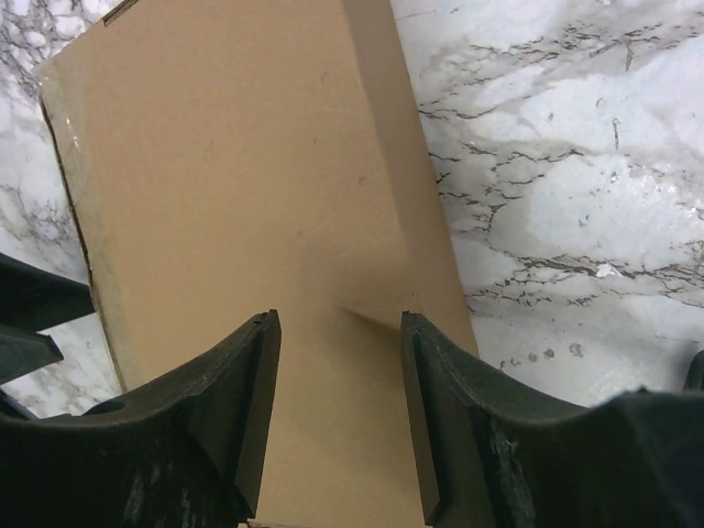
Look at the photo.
- Give me the depth of point (x=655, y=106). Answer in cm.
- 16.7 centimeters
- Point (x=84, y=90) from point (x=124, y=257), distance, in cm?
- 8.7 centimeters
- How far off is point (x=516, y=173) from whoever took this picture, in cm?
- 19.3 centimeters
- Along the viewing direction, how far away is point (x=485, y=28), in cm?
- 18.9 centimeters
